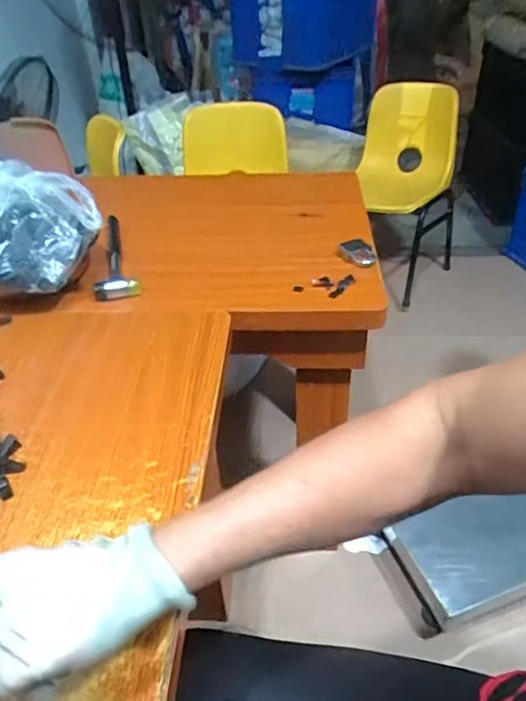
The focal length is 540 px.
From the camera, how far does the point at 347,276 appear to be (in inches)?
29.41

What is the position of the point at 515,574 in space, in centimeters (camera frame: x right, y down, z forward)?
(42.0, 37.2, 90.1)

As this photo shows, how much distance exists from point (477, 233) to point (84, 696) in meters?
2.395

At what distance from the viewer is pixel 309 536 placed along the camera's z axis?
1.101ft

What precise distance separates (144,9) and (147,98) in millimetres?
434

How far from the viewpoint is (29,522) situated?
1.492 feet

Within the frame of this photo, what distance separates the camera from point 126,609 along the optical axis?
0.290m

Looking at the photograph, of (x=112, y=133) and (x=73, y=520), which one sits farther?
(x=112, y=133)

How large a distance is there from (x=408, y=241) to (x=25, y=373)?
200.4cm

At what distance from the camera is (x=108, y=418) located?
21.60 inches

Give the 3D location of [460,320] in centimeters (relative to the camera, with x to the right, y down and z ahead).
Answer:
(62.1, -9.4, 170.3)

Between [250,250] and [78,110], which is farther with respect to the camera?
[78,110]

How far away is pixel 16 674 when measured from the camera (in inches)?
10.91

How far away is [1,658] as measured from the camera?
278 millimetres

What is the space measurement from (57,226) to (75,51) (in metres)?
1.838

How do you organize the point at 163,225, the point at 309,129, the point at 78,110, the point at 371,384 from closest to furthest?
the point at 163,225 → the point at 371,384 → the point at 309,129 → the point at 78,110

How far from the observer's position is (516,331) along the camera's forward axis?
1683mm

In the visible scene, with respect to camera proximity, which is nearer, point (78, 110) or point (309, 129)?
point (309, 129)

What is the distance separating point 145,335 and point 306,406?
0.295 m

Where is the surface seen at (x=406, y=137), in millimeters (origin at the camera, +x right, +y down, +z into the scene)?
(523, -775, 1966)

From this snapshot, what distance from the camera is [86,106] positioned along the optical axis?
2328 millimetres

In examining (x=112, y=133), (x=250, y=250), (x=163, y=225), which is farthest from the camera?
(x=112, y=133)

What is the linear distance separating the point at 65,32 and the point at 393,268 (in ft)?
5.006
